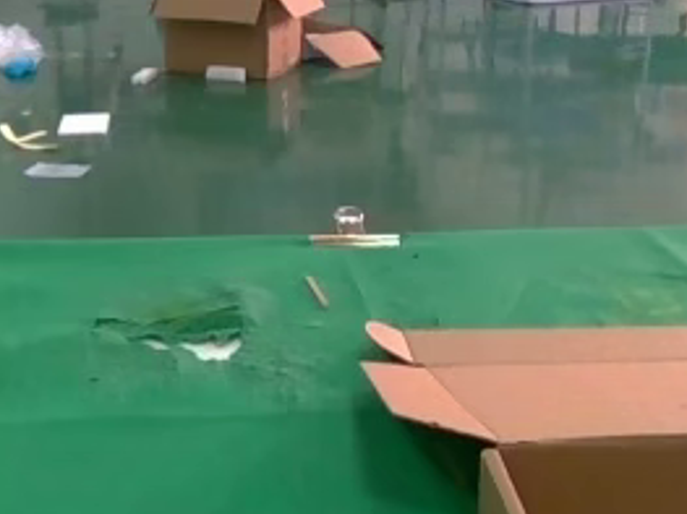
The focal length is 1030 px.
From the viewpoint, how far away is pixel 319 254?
0.80 m

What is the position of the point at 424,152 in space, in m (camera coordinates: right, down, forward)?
(0.253, -0.339, 3.378)

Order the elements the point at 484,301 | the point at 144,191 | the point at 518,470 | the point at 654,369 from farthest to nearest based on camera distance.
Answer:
the point at 144,191 → the point at 484,301 → the point at 654,369 → the point at 518,470

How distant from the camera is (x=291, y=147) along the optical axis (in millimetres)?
3409

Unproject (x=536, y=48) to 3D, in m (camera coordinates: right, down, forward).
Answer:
(0.833, -0.918, 4.625)

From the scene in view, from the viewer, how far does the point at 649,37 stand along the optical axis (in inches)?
189.13

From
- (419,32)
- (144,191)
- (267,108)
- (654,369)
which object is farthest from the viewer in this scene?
(419,32)

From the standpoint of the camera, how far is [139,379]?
60.8 centimetres

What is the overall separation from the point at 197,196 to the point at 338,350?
7.738ft

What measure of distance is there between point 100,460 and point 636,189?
278.3cm

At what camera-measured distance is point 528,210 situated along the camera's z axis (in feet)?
9.74

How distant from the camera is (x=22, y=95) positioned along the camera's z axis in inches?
150.90

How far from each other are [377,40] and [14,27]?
1.68 m

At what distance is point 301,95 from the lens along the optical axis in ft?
12.92

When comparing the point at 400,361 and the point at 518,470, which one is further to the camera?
the point at 400,361

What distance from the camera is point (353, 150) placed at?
3390 mm

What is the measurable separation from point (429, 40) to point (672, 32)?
113.2 cm

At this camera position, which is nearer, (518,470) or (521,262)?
(518,470)

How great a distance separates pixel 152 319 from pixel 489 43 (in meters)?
4.22

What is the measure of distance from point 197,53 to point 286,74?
0.38 metres

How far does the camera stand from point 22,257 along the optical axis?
2.533ft

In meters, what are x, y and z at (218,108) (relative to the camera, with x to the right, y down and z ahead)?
(-0.464, -0.549, 3.743)

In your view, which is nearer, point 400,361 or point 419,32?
point 400,361
